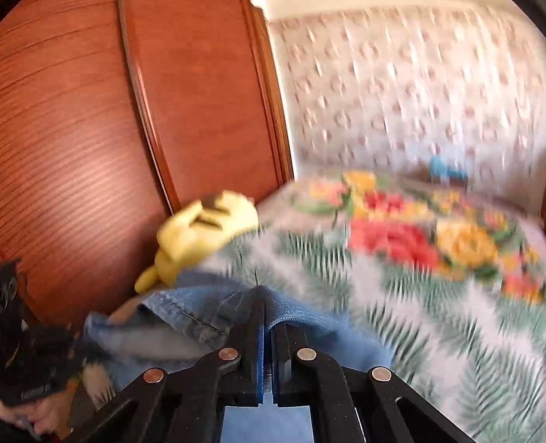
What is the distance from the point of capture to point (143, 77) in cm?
63.5

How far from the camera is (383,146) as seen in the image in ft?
5.811

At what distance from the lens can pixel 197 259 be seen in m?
0.637

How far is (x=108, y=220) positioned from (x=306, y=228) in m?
0.718

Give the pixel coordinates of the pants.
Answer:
(189, 311)

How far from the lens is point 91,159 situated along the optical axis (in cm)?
57.5

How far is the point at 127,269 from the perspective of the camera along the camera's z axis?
2.373 ft

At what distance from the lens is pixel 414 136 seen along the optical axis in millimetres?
1578

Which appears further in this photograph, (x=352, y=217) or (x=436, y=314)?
(x=352, y=217)

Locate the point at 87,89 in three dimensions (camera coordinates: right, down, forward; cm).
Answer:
(-55.2, -42.6, 49.9)

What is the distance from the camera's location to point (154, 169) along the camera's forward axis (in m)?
0.769

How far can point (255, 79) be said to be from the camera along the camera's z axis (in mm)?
1071

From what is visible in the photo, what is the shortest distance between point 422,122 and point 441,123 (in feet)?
0.507

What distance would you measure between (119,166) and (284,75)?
5.835 ft

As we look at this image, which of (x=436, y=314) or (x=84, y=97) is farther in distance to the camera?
(x=84, y=97)

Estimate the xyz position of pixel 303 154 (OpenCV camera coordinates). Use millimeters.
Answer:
(294, -641, 2253)

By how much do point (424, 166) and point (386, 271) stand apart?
168.8cm

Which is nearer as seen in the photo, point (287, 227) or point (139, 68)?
point (139, 68)
